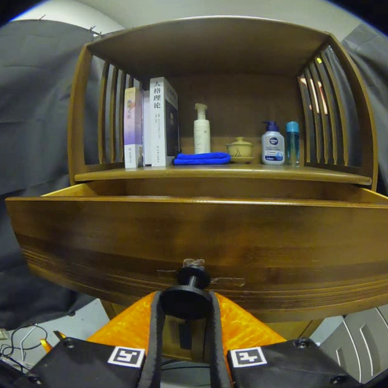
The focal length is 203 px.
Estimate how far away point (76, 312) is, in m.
0.910
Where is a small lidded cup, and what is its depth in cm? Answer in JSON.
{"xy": [240, 149], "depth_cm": 50.5}
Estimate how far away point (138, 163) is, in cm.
47.0
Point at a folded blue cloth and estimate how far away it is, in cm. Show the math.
Pixel: (202, 159)
Opposite edges: (173, 160), (230, 158)
Size in pixels = √((230 − 173)² + (160 − 158)²) = 57 px
Actual size ≈ 13.8 cm
Depth = focal length × actual size ÷ size in pixels = 203 × 13.8 ÷ 57 = 49.1 cm
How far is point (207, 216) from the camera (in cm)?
14.1
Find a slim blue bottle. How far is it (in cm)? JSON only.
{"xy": [292, 142], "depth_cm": 47.3}
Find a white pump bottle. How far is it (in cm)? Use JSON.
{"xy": [202, 131], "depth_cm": 49.9}
